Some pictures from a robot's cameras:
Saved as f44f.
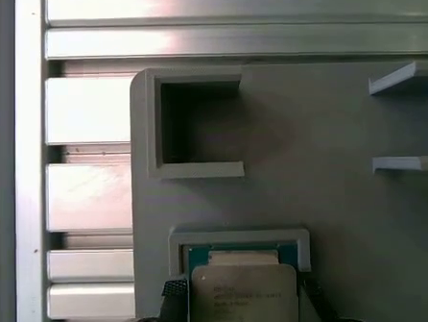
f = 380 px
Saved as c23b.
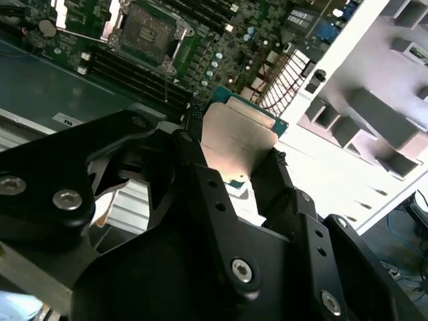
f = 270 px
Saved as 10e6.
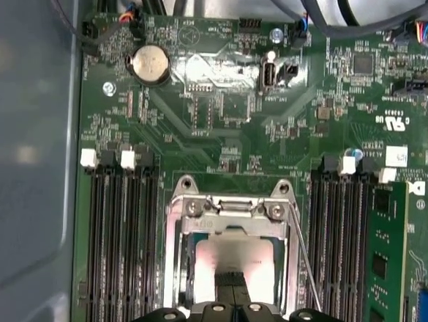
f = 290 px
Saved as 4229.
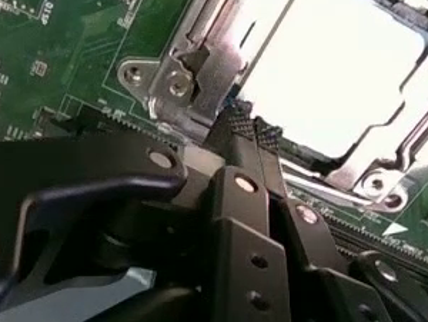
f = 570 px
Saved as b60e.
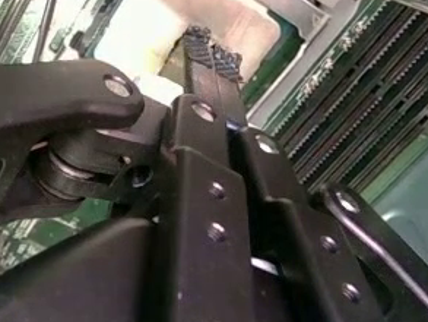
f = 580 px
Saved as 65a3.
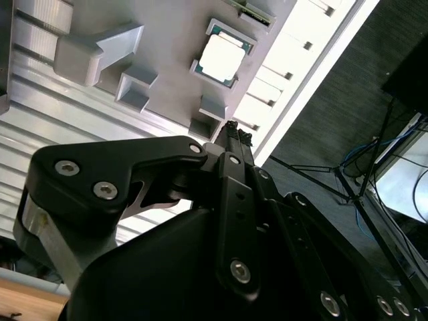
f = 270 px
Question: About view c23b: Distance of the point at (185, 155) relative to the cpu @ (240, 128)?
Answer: Approximately 2.3 inches

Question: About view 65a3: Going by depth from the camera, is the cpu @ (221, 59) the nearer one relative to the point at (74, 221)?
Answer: Nope

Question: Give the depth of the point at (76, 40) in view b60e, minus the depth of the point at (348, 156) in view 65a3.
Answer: -47.0 inches

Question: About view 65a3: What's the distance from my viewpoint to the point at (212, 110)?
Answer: Approximately 12.5 inches

